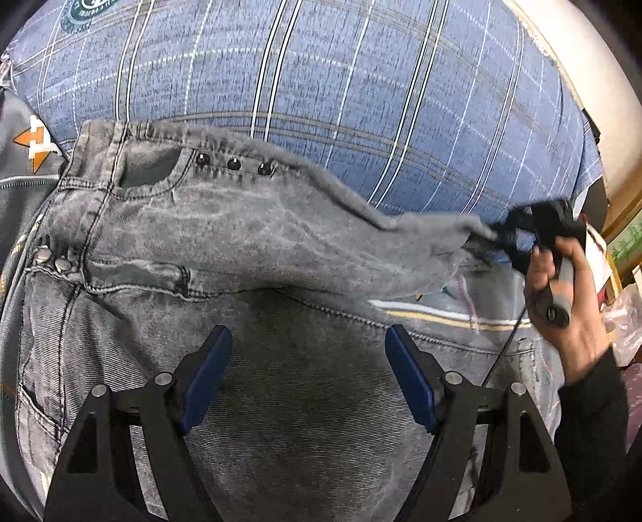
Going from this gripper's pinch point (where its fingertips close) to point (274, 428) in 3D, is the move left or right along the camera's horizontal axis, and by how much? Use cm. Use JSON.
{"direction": "left", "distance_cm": 2.2}

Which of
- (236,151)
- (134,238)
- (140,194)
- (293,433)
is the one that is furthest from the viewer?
(236,151)

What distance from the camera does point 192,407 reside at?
63 mm

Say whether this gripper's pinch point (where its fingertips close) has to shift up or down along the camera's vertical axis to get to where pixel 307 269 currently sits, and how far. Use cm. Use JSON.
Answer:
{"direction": "up", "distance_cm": 3.0}

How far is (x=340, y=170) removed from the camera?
0.856 feet

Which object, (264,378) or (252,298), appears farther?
(252,298)

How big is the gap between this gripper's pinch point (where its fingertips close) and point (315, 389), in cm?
5.3

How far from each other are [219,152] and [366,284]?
183mm

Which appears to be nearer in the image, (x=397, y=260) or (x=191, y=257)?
(x=191, y=257)

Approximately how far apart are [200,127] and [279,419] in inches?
10.10

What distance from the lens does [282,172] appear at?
0.790ft

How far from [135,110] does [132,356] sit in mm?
232

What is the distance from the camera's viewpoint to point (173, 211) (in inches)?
6.57

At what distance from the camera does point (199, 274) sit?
162 millimetres

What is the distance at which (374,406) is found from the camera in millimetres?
153

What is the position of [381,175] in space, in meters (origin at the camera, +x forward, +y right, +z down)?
(0.272, 0.084, -0.104)

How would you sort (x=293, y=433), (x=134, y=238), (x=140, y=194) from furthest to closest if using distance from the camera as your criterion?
(x=140, y=194) > (x=134, y=238) > (x=293, y=433)

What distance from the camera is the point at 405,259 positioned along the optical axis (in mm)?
233

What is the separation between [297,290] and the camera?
17.8 cm

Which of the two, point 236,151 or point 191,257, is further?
point 236,151

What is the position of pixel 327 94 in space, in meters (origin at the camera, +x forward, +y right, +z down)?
(0.204, 0.016, -0.168)

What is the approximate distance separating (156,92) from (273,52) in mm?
122

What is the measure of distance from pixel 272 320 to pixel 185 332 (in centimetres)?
6.1

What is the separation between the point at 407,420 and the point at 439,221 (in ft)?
0.756

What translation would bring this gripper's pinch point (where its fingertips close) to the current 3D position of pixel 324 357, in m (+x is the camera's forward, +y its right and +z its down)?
(0.034, 0.010, 0.031)

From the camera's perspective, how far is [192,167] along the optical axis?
206 mm

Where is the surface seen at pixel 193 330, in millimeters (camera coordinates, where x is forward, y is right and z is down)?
(143, -76, 43)
